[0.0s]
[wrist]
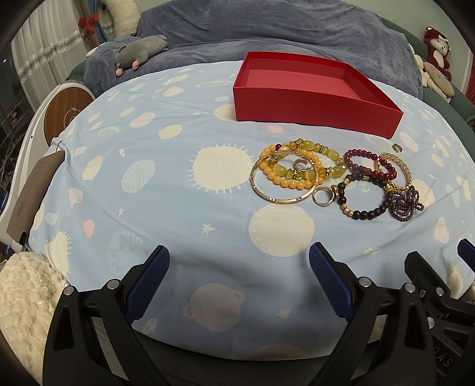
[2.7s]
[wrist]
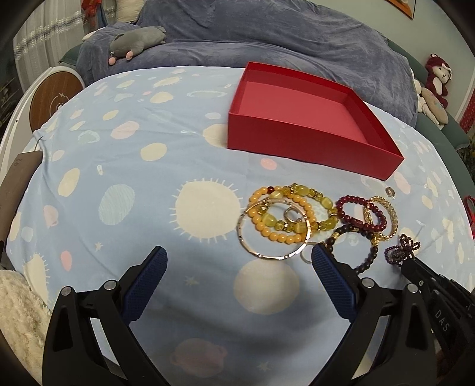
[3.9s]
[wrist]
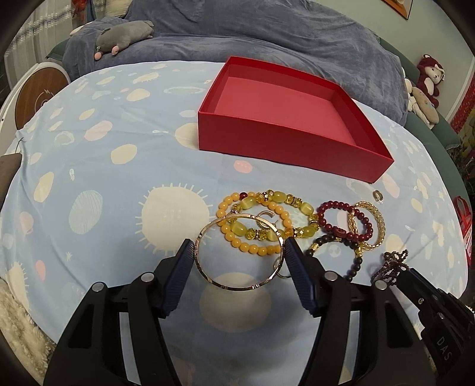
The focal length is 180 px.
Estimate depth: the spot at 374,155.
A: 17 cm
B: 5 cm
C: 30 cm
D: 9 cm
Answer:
A
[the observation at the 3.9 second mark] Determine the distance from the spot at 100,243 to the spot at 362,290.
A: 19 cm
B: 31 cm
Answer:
A
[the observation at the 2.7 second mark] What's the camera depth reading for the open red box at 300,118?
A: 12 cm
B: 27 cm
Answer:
B
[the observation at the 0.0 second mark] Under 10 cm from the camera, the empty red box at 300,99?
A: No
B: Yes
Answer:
A
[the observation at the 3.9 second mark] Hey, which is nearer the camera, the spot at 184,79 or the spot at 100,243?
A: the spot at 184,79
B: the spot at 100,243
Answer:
B
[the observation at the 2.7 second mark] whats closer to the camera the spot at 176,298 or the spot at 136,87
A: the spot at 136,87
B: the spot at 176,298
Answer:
B
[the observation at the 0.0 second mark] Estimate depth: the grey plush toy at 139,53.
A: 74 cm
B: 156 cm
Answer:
A
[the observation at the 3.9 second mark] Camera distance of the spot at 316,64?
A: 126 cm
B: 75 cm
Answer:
B
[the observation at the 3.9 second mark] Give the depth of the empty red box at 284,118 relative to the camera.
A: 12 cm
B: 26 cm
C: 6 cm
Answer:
B
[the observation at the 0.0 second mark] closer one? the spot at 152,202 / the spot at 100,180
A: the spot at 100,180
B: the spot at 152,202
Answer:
B
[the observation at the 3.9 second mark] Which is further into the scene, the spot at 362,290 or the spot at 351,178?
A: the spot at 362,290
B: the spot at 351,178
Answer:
B
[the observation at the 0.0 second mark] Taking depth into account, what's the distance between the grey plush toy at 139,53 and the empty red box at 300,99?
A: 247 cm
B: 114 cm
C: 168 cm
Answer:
B
